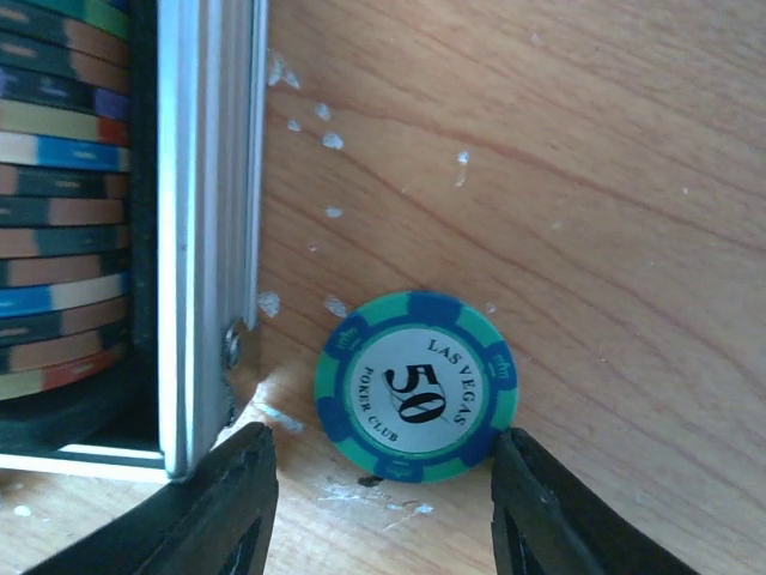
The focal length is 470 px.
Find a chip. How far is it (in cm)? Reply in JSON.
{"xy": [415, 388], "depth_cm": 9.1}
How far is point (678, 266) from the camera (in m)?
0.087
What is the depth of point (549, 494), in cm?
6.5
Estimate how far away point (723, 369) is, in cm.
9.1
